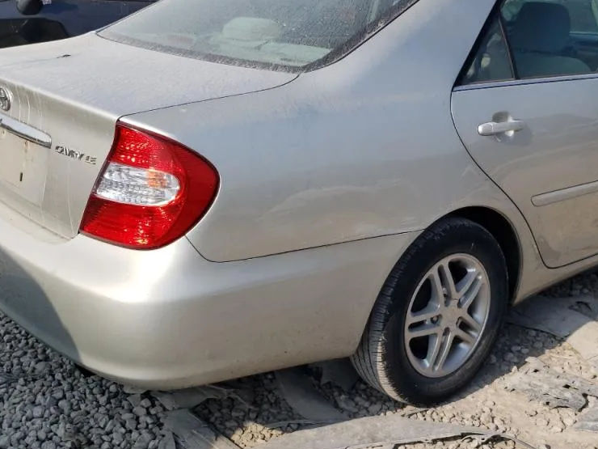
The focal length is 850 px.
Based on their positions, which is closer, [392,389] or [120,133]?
[120,133]

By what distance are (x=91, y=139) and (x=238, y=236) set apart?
50 cm

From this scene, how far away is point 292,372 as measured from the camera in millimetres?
3264

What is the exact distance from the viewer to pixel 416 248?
2.76 metres

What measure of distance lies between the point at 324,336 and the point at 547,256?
1.14 m

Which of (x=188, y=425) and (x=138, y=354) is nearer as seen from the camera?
(x=138, y=354)

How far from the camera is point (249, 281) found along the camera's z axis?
95.1 inches

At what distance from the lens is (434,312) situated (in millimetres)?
2959

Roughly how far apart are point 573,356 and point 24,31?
4174mm

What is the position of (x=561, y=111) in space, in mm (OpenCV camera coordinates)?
(995, -430, 3145)

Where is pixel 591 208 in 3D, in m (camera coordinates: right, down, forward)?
(1.20, -0.06, 3.39)

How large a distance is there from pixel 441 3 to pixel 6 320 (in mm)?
2195

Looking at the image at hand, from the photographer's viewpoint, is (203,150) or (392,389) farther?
(392,389)

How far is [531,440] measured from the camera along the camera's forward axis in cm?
289

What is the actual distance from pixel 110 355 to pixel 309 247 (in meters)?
0.63

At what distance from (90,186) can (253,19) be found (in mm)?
1036

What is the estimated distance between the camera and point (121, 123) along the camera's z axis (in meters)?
2.36

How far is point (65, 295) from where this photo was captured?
98.6 inches

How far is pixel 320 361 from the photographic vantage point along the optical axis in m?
2.84

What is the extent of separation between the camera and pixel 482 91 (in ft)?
9.61

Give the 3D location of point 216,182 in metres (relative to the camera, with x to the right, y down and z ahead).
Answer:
(-0.22, -0.11, 2.33)

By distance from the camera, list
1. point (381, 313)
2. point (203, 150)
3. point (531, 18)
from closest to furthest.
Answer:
point (203, 150)
point (381, 313)
point (531, 18)

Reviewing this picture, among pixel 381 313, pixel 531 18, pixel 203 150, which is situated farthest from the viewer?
pixel 531 18
